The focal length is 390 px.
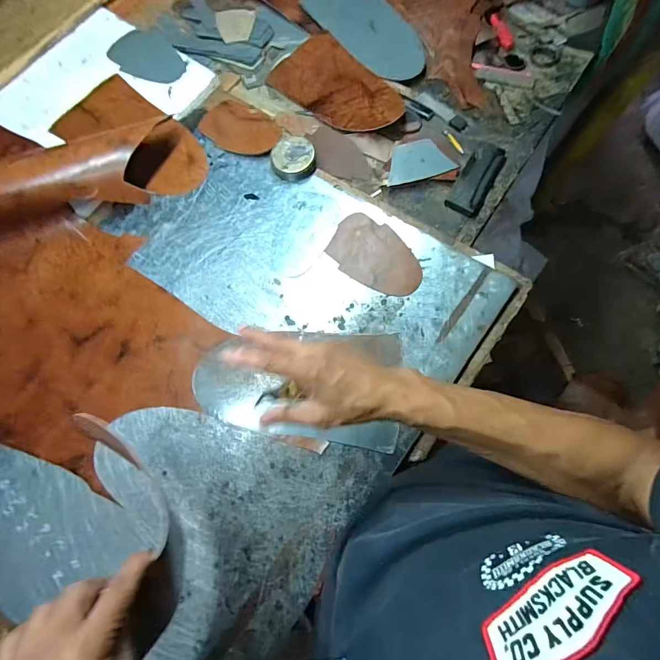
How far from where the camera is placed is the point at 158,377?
574mm

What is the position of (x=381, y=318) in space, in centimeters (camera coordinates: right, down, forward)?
(7.6, -1.7, 58.1)

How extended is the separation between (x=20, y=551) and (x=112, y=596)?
0.36m

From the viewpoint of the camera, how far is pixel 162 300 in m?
0.61

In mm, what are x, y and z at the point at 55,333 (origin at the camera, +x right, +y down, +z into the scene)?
(-427, 6, 604)

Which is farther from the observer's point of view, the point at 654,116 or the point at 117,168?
the point at 654,116

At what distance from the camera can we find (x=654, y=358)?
143.1 centimetres

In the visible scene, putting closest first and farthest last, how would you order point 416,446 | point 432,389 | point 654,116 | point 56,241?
point 432,389, point 416,446, point 56,241, point 654,116

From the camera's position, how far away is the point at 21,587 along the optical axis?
49.5 centimetres

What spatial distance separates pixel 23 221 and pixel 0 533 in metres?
0.48

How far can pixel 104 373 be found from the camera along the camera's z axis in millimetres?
585

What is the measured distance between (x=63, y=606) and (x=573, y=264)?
1745 mm

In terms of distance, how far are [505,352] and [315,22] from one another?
44.72 inches

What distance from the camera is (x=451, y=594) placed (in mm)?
258

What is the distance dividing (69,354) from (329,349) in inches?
17.65

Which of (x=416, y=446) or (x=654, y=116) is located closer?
(x=416, y=446)

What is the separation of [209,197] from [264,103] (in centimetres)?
24.6

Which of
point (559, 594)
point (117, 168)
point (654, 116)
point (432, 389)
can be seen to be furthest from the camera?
point (654, 116)

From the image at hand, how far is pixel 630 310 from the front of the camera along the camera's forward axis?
146.0cm

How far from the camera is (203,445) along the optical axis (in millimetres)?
542

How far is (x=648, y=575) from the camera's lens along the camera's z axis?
0.17m

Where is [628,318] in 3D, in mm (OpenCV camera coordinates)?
(1125, -43, 1462)

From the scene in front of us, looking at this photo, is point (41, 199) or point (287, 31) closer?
point (41, 199)
